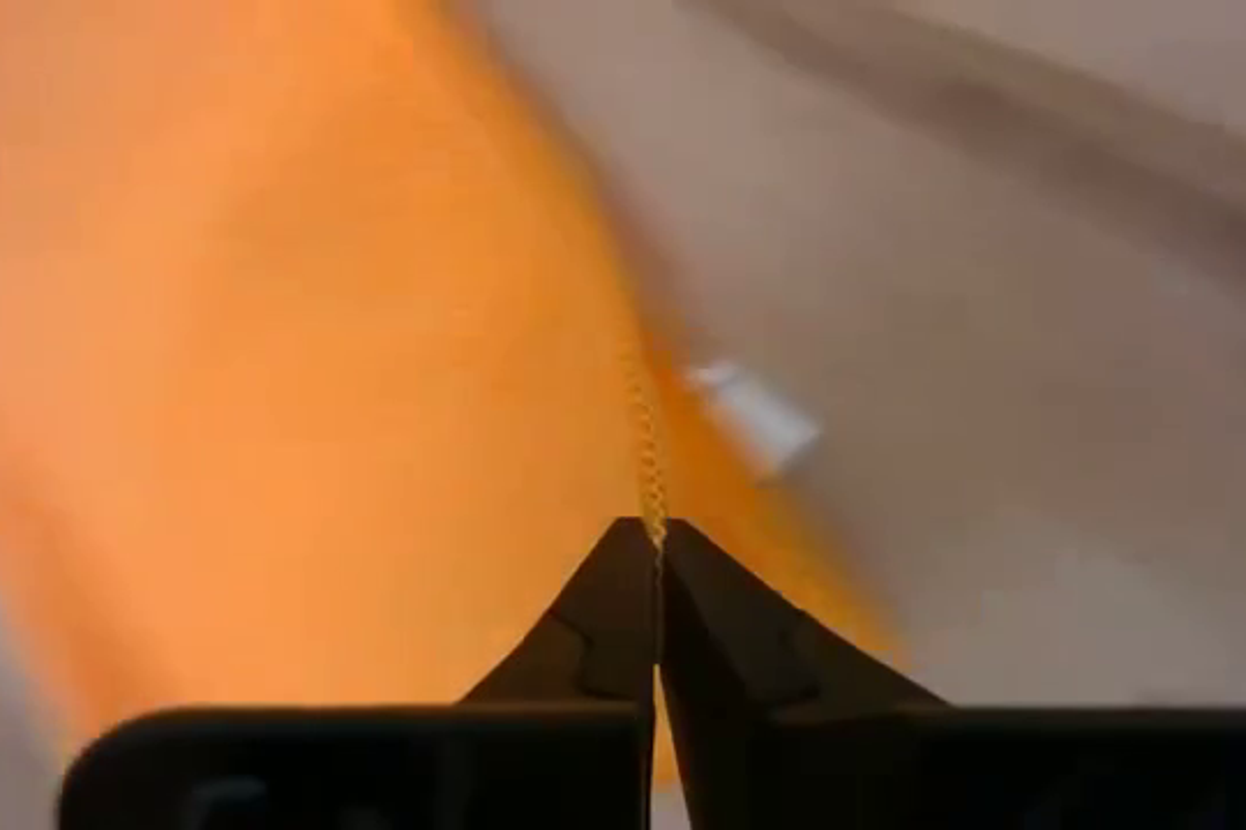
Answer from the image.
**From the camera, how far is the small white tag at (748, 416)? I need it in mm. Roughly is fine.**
Roughly 123 millimeters from the viewpoint.

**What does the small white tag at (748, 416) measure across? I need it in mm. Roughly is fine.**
It's about 11 millimeters across.

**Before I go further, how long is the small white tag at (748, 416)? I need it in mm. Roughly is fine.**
Looks like 23 millimeters.

